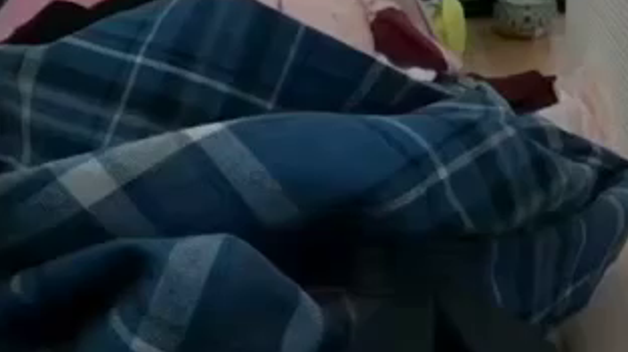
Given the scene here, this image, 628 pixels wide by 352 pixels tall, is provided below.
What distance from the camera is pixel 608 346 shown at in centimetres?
25.4

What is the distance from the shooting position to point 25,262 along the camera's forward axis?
9.1 centimetres

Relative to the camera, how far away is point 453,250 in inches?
4.82

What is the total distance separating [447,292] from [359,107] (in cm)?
9.5

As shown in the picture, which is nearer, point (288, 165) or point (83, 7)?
point (288, 165)

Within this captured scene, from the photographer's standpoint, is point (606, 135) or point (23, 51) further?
point (606, 135)

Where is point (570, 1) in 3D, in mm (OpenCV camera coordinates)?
(164, -111, 404)

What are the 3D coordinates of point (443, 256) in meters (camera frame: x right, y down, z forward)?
(0.025, 0.015, 0.121)

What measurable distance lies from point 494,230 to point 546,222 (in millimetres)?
36

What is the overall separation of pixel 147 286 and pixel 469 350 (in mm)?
41

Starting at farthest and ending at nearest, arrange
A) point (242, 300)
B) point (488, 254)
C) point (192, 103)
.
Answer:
point (192, 103) → point (488, 254) → point (242, 300)

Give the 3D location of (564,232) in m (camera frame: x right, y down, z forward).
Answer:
(0.061, 0.014, 0.153)

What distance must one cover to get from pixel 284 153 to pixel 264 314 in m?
0.027

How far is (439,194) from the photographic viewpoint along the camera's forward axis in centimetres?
10.7

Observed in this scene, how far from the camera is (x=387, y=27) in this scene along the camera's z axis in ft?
1.180

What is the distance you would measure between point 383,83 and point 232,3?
1.86 inches

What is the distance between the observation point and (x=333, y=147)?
0.103 m

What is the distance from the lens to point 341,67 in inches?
7.19

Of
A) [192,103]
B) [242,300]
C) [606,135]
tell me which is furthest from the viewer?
[606,135]

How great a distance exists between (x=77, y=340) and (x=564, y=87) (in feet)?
1.086

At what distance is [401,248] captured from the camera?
116 millimetres

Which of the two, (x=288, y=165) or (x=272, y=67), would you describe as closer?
(x=288, y=165)

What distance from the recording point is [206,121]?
16.8cm
